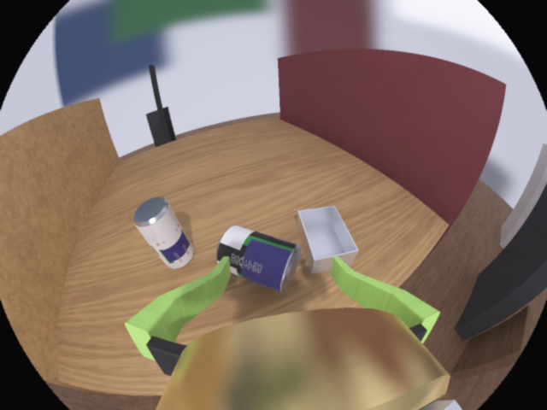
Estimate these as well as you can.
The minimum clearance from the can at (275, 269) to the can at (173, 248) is 7.1 centimetres.
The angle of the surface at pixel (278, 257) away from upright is 75°.
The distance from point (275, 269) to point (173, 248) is 17.0 centimetres.
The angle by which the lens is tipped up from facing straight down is 49°.
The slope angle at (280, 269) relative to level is 36°.
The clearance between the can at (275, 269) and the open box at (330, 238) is 1.4 centimetres.
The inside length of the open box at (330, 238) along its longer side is 10.3 centimetres.
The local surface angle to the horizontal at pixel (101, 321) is 0°.
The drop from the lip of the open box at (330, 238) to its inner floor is 4.1 centimetres.
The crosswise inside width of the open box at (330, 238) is 6.9 centimetres.
